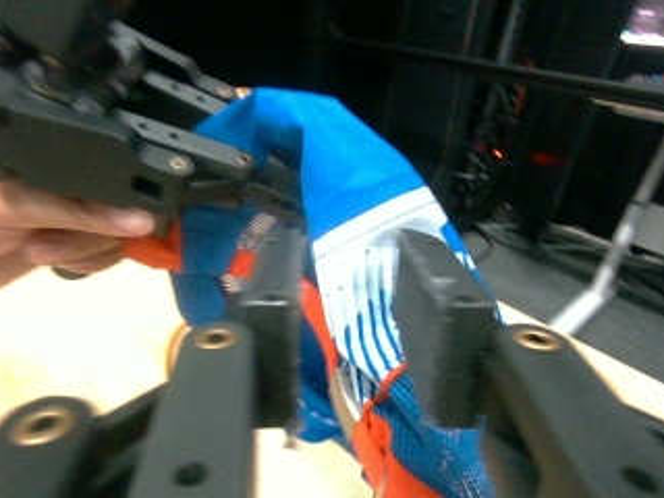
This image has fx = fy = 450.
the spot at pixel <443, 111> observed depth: 1.449 m
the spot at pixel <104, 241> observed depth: 0.169 m
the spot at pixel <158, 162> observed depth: 0.131 m
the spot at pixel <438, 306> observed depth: 0.071 m
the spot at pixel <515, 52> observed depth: 1.882 m
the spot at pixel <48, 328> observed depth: 0.454 m
